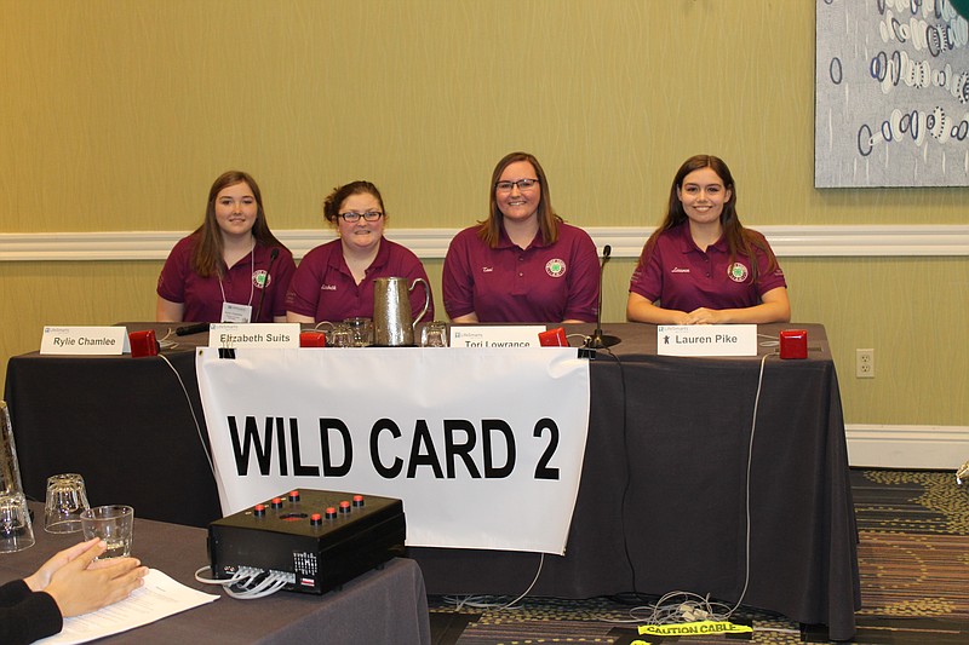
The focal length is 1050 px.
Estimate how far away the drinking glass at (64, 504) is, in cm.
177.1
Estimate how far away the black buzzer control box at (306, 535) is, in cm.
141.2
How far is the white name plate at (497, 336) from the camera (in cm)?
273.0
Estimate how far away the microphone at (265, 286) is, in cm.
362.4
